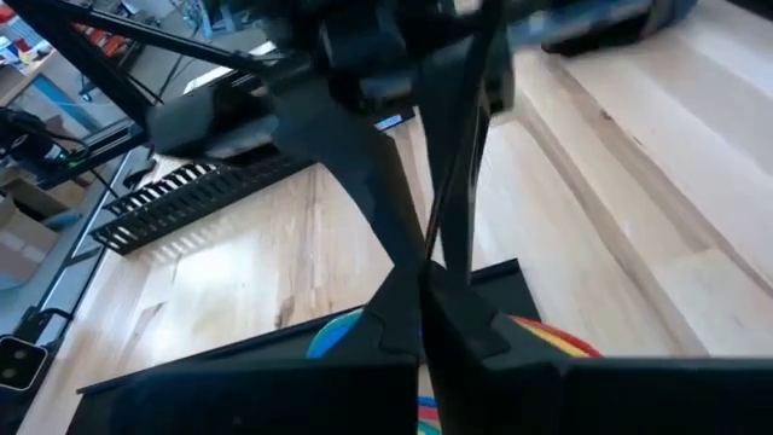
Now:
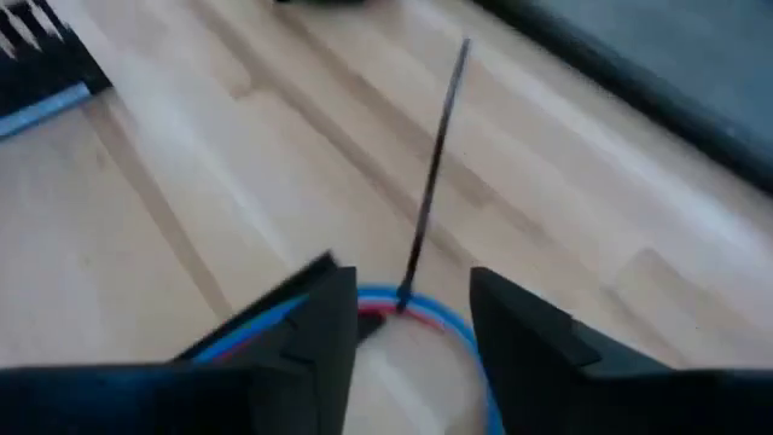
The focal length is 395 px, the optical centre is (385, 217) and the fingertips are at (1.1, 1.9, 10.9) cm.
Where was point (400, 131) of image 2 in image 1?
[630, 165]
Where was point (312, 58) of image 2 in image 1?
[568, 101]
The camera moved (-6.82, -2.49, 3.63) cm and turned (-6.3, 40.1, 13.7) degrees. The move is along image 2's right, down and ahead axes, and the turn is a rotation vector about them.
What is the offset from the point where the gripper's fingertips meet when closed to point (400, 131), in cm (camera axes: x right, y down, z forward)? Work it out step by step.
Match in image 1: (630, 165)
Lens distortion: small
Corrected for the turn = (630, 165) rotated by (6.3, -40.1, -13.7) degrees = (310, 110)
Parallax in x = 310 - 400 = -90 px
Pixels from centre = 310 - 385 = -75 px
Depth = (focal length · move right - pixels from centre · move ahead) / parallax = (395 · (-6.82) - (-75) · 3.63) / (-90) = (-2693.9 - (-272.25)) / (-90) = -2421.65 / (-90) = 26.9 cm
Right of the camera = (x - centre x) · depth / focal length = (400 - 385) · 26.9 / 395 = 1.0 cm
Down from the camera = (y - centre y) · depth / focal length = (131 - 217) · 26.9 / 395 = -5.9 cm
Offset = (right, down, depth) - fingertips = (1.0, -5.9, 26.9) - (1.1, 1.9, 10.9) = (-0.1, -7.8, 16.0) cm
Between the fingers? no
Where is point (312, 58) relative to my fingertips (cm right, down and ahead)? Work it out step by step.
Match in image 1: (568, 101)
Lens distortion: small
Corrected for the turn = (568, 101) rotated by (6.3, -40.1, -13.7) degrees = (242, 50)
Parallax in x = 242 - 312 = -70 px
Pixels from centre = 242 - 385 = -143 px
Depth = (focal length · move right - pixels from centre · move ahead) / parallax = (395 · (-6.82) - (-143) · 3.63) / (-70) = (-2693.9 - (-519.09)) / (-70) = -2174.81 / (-70) = 31.1 cm
Right of the camera = (x - centre x) · depth / focal length = (312 - 385) · 31.1 / 395 = -5.7 cm
Down from the camera = (y - centre y) · depth / focal length = (58 - 217) · 31.1 / 395 = -12.5 cm
Offset = (right, down, depth) - fingertips = (-5.7, -12.5, 31.1) - (1.1, 1.9, 10.9) = (-6.8, -14.4, 20.2) cm
Between the fingers? no
